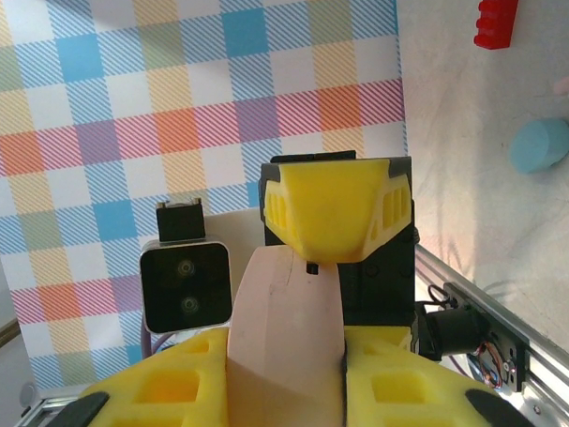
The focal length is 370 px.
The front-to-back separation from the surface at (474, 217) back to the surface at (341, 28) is 24.6 centimeters.
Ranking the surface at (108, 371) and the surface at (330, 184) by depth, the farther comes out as the surface at (108, 371).
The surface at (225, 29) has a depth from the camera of 74.8 centimeters.
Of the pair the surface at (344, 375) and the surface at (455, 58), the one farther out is the surface at (455, 58).
